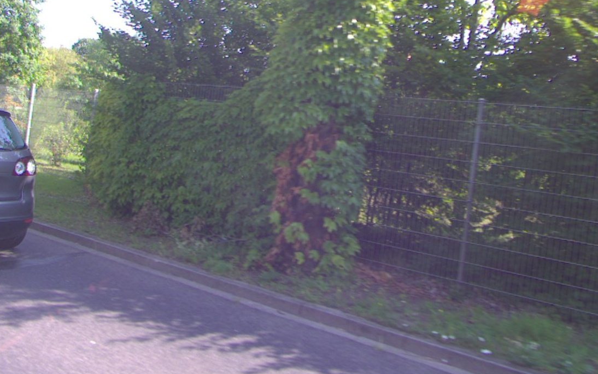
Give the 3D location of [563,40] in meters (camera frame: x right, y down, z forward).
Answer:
(2.71, -1.44, 5.41)

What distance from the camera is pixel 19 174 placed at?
496cm

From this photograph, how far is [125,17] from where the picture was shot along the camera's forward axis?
8098 mm

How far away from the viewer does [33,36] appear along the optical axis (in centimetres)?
2012

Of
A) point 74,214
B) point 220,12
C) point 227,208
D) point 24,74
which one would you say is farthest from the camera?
point 24,74

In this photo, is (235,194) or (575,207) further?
(235,194)

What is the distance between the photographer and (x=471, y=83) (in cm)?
692

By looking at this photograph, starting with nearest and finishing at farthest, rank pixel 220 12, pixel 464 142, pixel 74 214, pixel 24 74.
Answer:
pixel 464 142 → pixel 74 214 → pixel 220 12 → pixel 24 74

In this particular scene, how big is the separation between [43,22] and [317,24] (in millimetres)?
17250

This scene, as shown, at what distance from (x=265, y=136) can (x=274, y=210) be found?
0.76 m

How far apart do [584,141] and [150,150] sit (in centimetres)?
562

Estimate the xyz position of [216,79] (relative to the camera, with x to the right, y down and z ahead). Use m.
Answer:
(-1.41, -1.76, 9.05)

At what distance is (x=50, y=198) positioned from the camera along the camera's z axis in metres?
5.36

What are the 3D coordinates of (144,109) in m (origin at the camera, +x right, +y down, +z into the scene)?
(-2.32, -1.12, 8.05)

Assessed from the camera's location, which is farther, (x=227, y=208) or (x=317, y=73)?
(x=227, y=208)

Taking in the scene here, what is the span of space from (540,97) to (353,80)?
6.21ft

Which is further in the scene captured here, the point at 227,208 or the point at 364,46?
the point at 227,208

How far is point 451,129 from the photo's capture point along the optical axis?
7.89 metres

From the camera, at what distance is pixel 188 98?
766 cm

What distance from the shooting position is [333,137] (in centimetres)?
574

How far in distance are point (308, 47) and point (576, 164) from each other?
2828mm

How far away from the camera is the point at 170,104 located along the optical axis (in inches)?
314

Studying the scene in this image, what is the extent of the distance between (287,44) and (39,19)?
17.1 metres
